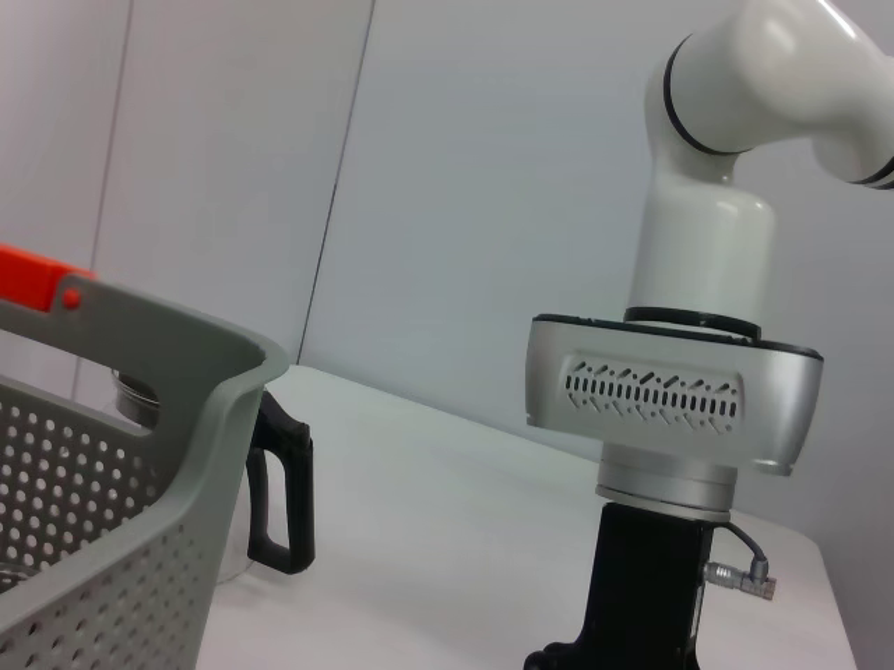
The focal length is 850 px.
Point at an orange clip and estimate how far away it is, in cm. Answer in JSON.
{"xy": [42, 277], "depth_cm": 39.0}
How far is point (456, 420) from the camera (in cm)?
91.1
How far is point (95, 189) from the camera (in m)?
0.575
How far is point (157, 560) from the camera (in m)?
0.284
